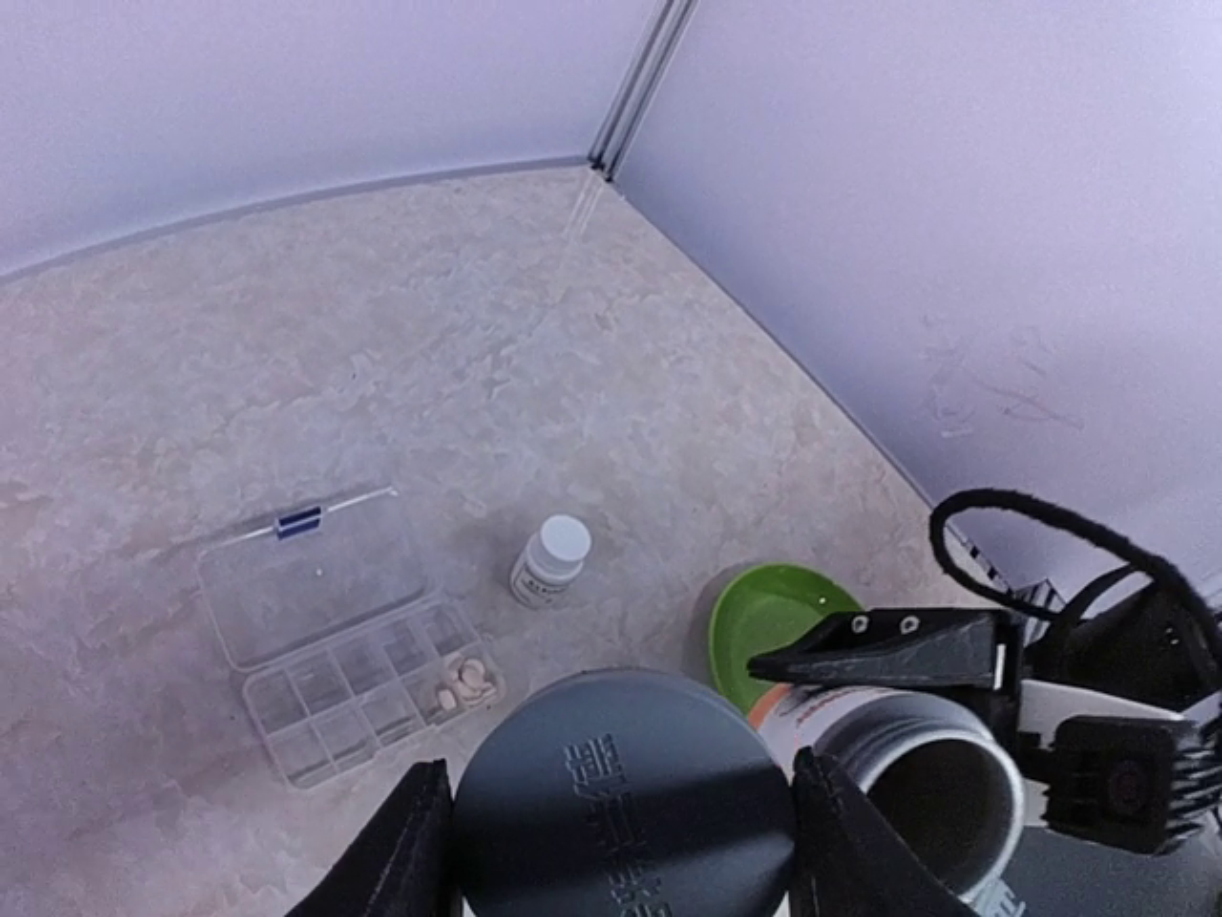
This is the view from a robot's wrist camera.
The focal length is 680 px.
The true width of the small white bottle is 3.1 centimetres.
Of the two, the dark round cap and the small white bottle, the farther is the small white bottle.
